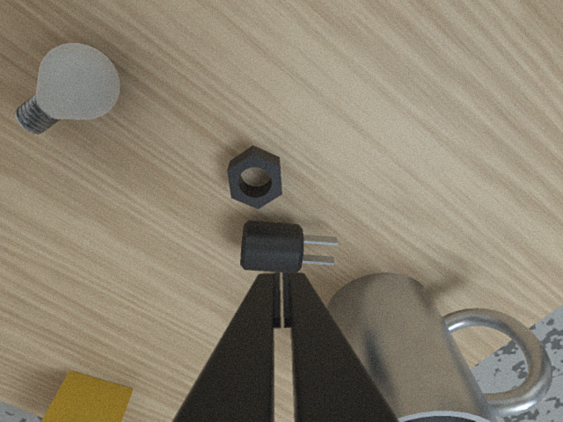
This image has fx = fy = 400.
Q: Determine whether the bulb at x=69, y=88 is located at a distance greater than 0.088 m from the camera. Return a boolean.
A: True
Q: How far from the camera would you say the nut at x=249, y=191 is? Answer in a sentence.
A: The image puts the nut at x=249, y=191 at a depth of 0.205 m.
Q: what is distance between the charger at x=280, y=247 and the mug at x=429, y=353
Answer in a sentence.
A: From the charger at x=280, y=247 to the mug at x=429, y=353 it is 0.086 m.
Q: i need the depth for the charger at x=280, y=247
Answer in a sentence.
A: From where the picture was taken, the charger at x=280, y=247 is about 0.200 m away.
Q: So how far away from us is pixel x=553, y=29 in this picture? Answer in a sentence.
A: The distance between the lens and pixel x=553, y=29 is 0.178 m.
